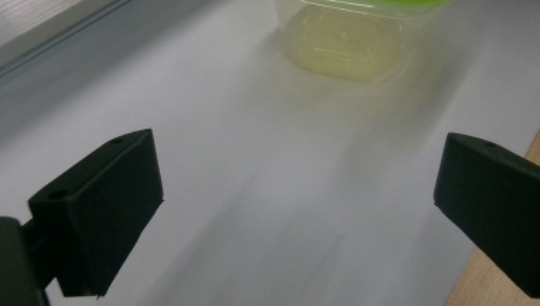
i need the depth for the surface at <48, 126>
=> 15.8 centimetres
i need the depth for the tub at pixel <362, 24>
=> 19.4 centimetres
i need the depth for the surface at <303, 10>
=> 20.0 centimetres
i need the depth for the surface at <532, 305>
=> 11.6 centimetres
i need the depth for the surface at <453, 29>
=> 19.3 centimetres
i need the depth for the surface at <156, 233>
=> 13.2 centimetres
